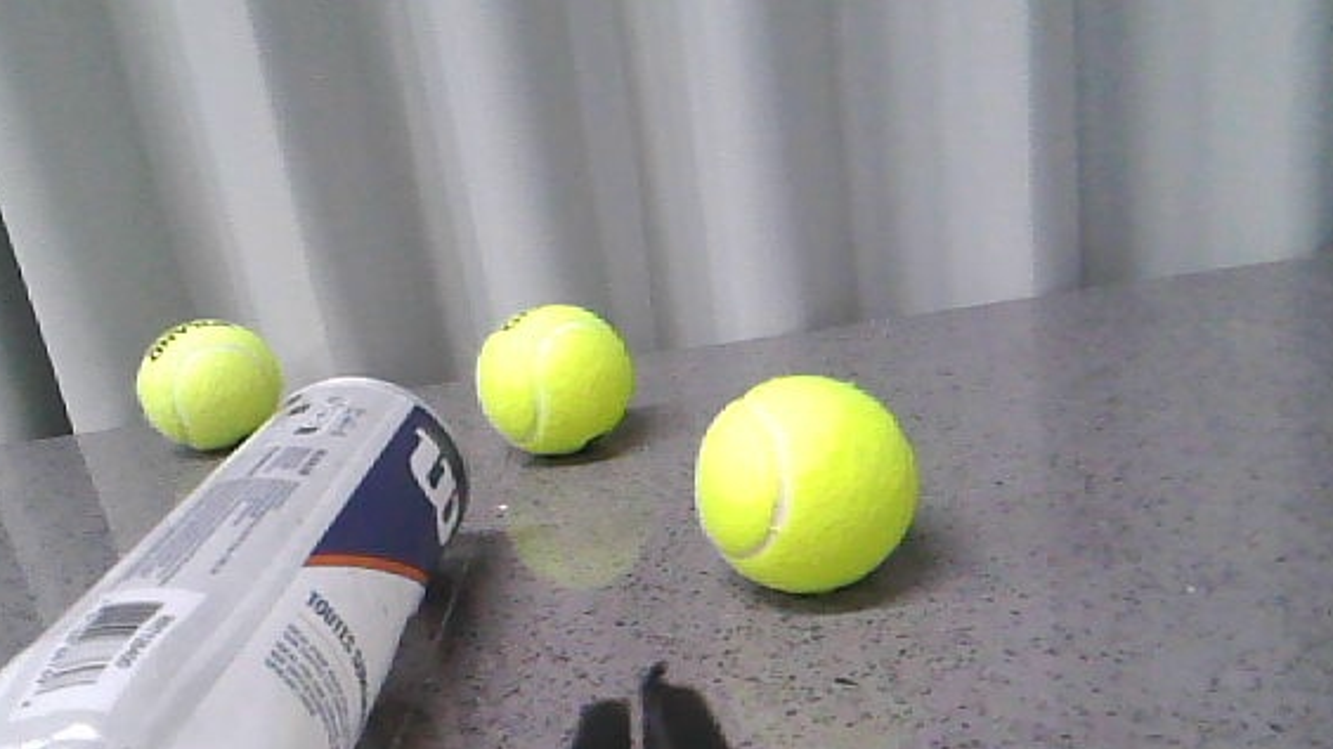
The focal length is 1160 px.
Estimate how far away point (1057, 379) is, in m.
0.51
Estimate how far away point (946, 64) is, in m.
0.62
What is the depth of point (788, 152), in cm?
63.0
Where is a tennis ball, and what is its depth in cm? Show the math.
Pixel: (807, 483)
Opposite edges: (696, 484), (918, 484)
Span in the image = 918 - 696 = 222 px
Physical span ≈ 6.6 cm
Distance = focal length × physical span / span in the image = 1160 × 6.6 / 222 = 34.5 cm
